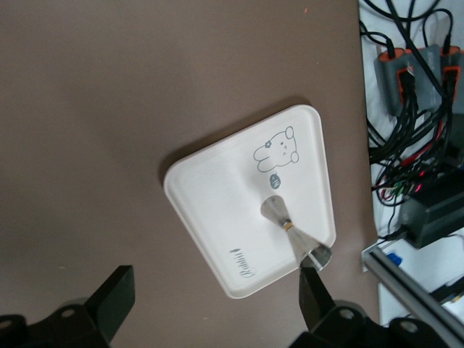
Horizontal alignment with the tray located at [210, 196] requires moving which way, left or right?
left

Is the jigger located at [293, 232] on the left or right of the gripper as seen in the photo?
right

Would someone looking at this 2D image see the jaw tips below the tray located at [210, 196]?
yes

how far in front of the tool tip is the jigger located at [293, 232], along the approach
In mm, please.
208

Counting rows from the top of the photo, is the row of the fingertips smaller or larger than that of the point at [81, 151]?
larger

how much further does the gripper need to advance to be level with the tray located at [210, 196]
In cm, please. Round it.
22

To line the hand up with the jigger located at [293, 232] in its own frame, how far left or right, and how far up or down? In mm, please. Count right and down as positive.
(89, 30)

